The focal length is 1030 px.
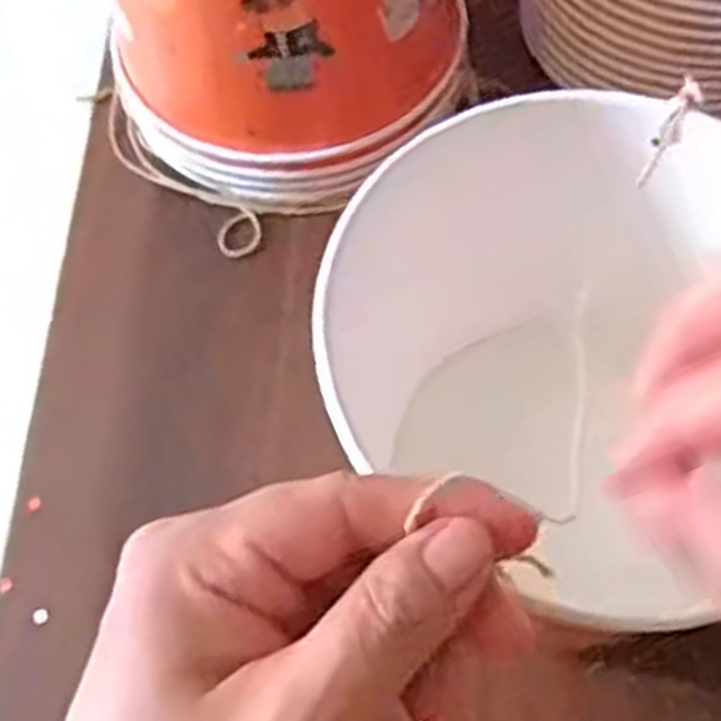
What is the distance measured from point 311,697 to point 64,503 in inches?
9.83

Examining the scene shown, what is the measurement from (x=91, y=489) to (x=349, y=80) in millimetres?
196

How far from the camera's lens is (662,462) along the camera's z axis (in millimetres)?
188

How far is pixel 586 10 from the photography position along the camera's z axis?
1.596 ft

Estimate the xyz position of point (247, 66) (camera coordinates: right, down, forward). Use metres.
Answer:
(-0.046, -0.119, 0.410)

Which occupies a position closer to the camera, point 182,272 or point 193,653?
point 193,653

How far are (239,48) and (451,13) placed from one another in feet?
0.367

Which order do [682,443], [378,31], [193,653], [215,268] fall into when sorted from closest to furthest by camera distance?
[682,443], [193,653], [378,31], [215,268]

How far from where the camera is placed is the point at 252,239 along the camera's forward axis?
470 millimetres

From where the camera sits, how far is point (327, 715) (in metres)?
0.199

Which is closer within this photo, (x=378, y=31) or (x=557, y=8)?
(x=378, y=31)

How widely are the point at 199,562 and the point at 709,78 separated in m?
0.389

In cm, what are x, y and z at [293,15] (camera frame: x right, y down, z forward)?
(-2.6, -13.1, 38.5)

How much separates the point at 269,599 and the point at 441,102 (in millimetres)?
311

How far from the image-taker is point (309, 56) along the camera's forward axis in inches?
15.94

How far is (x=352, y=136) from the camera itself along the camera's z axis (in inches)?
17.22

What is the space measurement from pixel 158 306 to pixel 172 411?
5.1cm

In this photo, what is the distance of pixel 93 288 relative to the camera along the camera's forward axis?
0.467m

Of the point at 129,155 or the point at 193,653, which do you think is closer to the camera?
the point at 193,653

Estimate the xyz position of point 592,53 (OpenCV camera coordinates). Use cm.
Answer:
(11.6, -15.3, 50.1)

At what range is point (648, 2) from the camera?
18.60 inches

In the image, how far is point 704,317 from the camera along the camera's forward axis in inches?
7.71

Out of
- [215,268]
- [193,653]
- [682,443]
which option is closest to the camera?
[682,443]
